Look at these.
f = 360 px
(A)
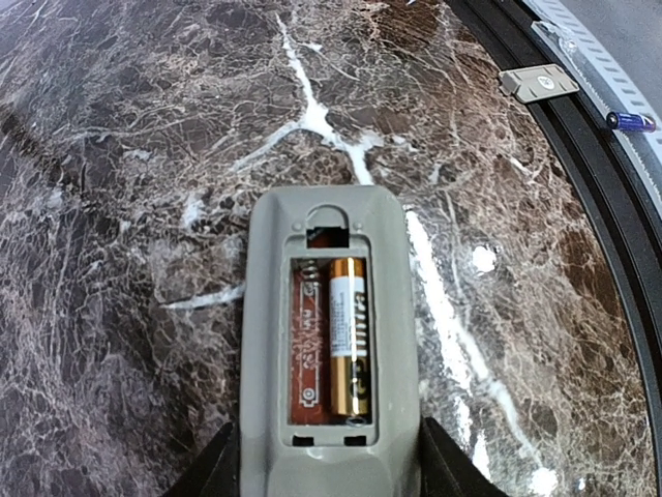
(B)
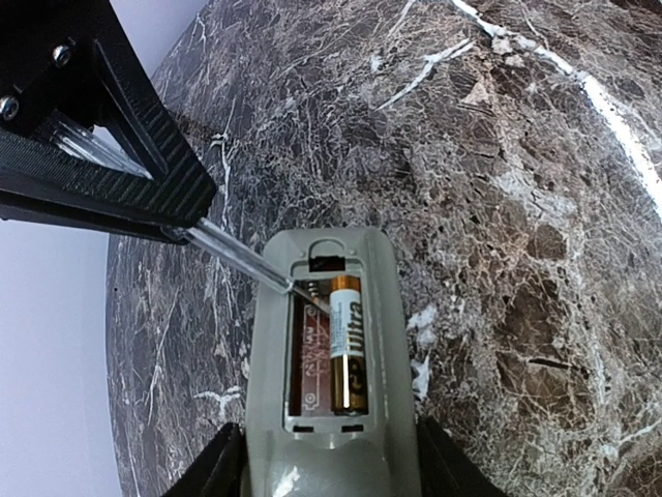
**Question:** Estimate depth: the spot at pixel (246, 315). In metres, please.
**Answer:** approx. 0.246 meters

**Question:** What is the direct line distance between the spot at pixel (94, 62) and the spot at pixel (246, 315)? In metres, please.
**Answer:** approx. 0.195 meters

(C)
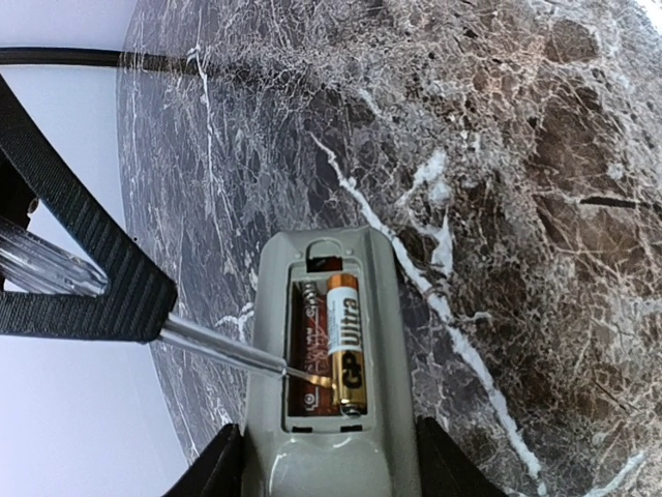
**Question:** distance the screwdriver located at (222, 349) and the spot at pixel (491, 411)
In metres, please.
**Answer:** approx. 0.095 meters

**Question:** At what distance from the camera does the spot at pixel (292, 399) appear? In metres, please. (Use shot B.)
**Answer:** approx. 0.090 meters

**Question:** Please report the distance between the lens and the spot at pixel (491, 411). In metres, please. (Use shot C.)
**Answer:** approx. 0.109 meters

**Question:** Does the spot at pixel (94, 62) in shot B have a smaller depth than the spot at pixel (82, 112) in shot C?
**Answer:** yes

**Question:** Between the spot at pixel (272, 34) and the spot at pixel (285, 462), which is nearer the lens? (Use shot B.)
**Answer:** the spot at pixel (285, 462)

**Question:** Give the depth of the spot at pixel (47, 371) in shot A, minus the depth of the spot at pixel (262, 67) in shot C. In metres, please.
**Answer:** -0.086 meters

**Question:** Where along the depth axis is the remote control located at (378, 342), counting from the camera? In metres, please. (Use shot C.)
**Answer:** approx. 0.099 meters

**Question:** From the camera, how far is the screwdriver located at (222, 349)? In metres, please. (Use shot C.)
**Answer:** approx. 0.085 meters

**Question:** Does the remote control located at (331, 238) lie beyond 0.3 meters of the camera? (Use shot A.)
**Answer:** no

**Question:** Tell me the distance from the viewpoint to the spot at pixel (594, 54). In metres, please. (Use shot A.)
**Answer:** approx. 0.179 meters

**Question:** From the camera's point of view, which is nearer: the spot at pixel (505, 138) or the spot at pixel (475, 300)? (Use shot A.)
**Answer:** the spot at pixel (475, 300)

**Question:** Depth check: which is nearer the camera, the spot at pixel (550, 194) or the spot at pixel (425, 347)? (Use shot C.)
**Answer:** the spot at pixel (550, 194)

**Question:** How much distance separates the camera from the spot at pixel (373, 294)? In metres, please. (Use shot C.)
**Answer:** approx. 0.109 meters

